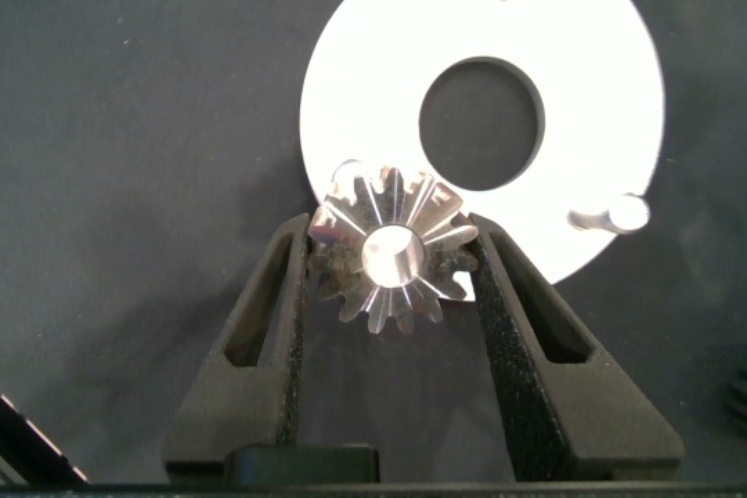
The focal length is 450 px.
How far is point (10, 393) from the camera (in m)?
0.192
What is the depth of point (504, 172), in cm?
17.5
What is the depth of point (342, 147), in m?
0.168
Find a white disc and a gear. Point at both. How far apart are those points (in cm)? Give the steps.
White disc: at (574, 43), depth ~ 16.4 cm
Gear: at (389, 228), depth ~ 10.6 cm
Offset in the image plane ~ 10.2 cm
Depth offset = 16.4 - 10.6 = 5.8 cm
Straight-line distance = sqrt(offset in the image plane**2 + depth offset**2) = sqrt(10.2**2 + 5.8**2) = 11.7 cm
